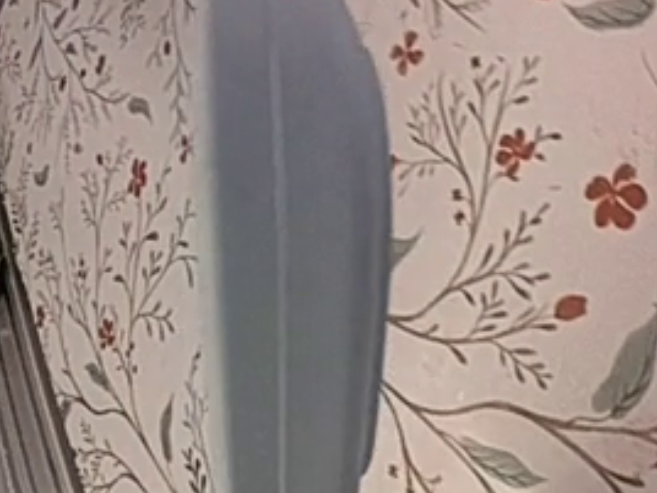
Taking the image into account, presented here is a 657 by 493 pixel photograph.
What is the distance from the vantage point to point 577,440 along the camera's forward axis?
194 millimetres

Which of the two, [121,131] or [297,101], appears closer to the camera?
[297,101]

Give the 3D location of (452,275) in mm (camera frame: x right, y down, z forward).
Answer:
(35, 8, 234)

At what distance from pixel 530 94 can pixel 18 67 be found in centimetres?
46.2

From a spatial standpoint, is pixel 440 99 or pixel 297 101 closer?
pixel 297 101

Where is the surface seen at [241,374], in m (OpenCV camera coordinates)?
(-0.006, 0.010, 0.062)

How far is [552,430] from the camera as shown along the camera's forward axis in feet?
0.658

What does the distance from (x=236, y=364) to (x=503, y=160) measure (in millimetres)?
174

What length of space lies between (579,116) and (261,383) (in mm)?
166

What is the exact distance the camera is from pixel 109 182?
1.371ft

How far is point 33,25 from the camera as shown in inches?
22.25

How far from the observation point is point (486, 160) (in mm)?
230

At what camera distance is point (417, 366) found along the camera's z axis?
23.8 centimetres

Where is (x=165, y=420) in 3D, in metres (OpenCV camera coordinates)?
(-0.067, 0.073, 0.340)

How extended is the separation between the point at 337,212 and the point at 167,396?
0.976ft

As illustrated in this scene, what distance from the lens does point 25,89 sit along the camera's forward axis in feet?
1.813

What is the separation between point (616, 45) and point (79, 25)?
1.246 ft

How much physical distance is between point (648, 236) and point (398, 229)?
8.5 cm

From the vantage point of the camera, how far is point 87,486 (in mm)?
390

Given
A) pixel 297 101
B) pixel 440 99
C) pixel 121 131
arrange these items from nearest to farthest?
pixel 297 101
pixel 440 99
pixel 121 131

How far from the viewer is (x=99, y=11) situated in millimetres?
468

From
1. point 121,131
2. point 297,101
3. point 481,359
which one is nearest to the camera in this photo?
point 297,101
